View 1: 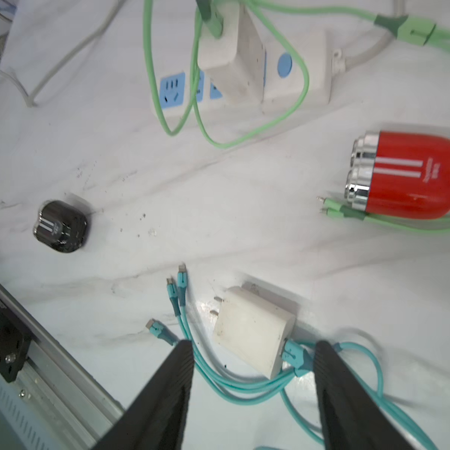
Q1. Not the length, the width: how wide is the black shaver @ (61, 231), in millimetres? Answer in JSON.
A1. {"value_mm": 74}

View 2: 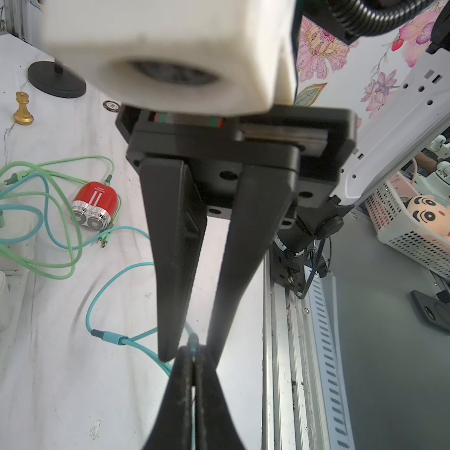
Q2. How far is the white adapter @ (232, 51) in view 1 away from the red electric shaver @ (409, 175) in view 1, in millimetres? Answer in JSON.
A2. {"value_mm": 144}

